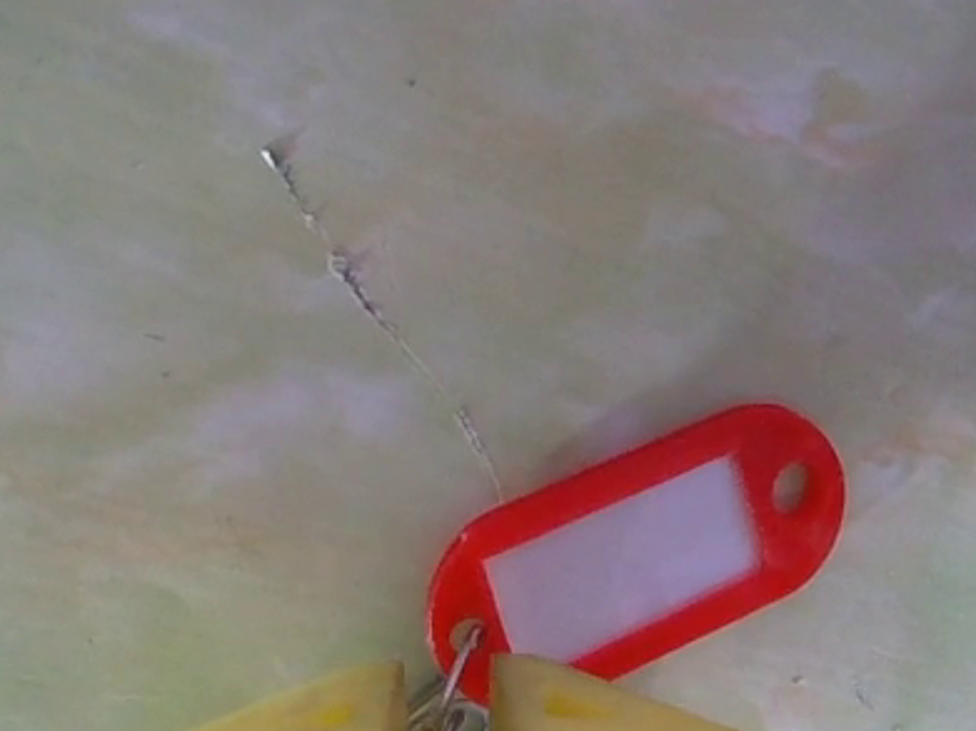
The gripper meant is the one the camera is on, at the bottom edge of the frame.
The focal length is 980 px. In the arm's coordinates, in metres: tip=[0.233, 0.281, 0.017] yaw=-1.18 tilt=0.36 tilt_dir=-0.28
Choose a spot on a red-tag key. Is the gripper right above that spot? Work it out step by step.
Red-tag key: pixel (637, 545)
Going straight down, the gripper lands at: (437, 679)
Error right in the picture: about 0.022 m
Error up in the picture: about 0.011 m
Picture right, in the arm's axes = (cos(yaw), sin(yaw)) = (cos(-1.18), sin(-1.18)) = (0.381, -0.925)
Picture up, in the arm's axes = (-sin(yaw), cos(yaw)) = (0.925, 0.381)
Move = error right * picture right + error up * picture up = 0.022 * (0.381, -0.925) + 0.011 * (0.925, 0.381) = (0.019, -0.016) m
New position = tip + move = (0.233, 0.281) + (0.019, -0.016) = (0.252, 0.265) m
Distance to move = sqrt(0.019^2 + (-0.016)^2) = 0.025 m
Lined up (within 0.02 m)? 0.025 >= 0.02, so no
